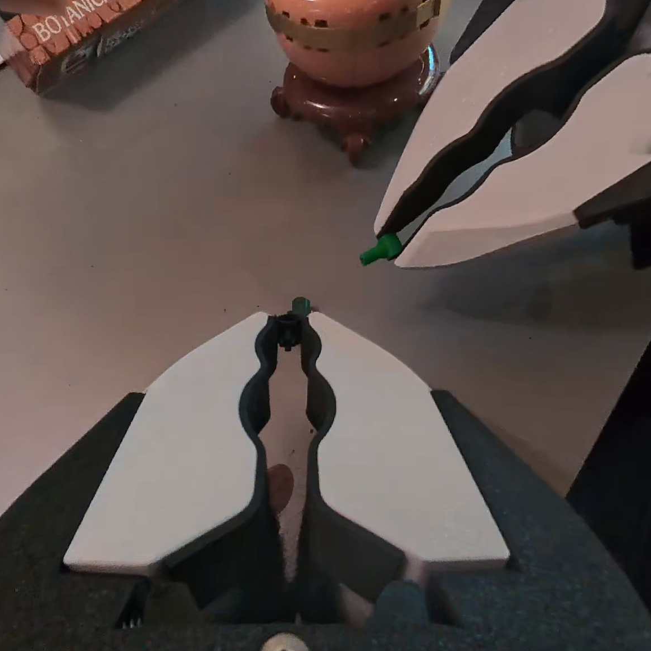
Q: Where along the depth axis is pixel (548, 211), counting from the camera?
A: 5.2 inches, roughly.
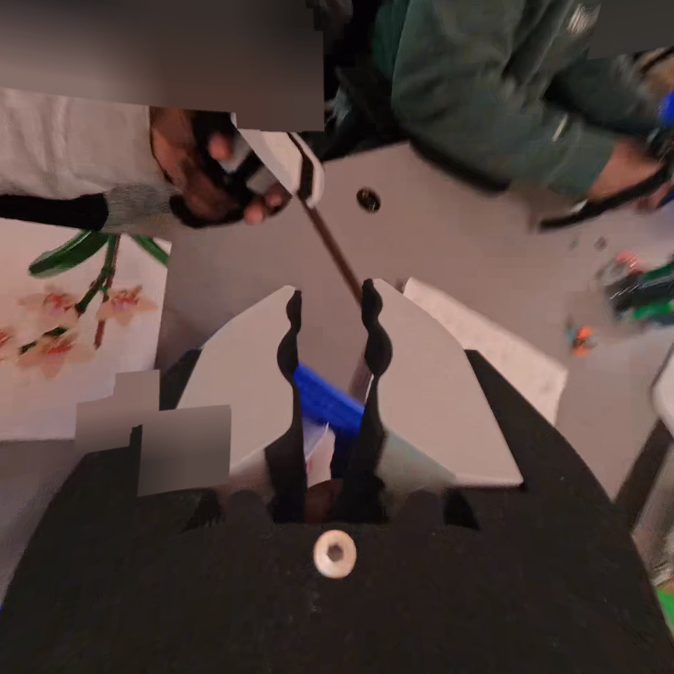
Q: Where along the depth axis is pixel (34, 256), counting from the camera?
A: 11.3 inches, roughly.
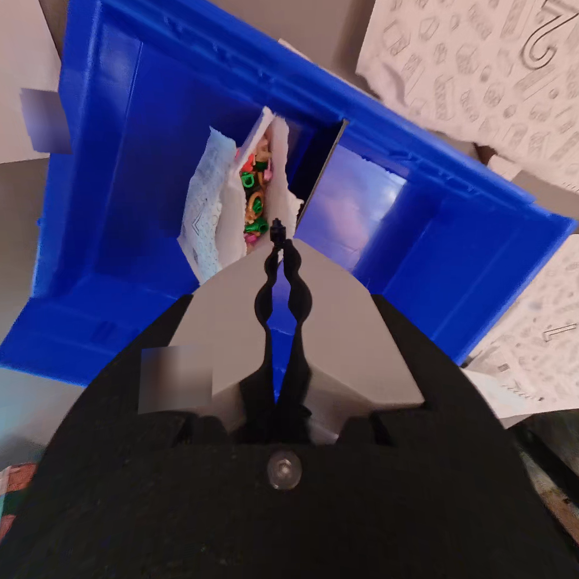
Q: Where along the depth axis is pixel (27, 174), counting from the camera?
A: 8.4 inches, roughly.
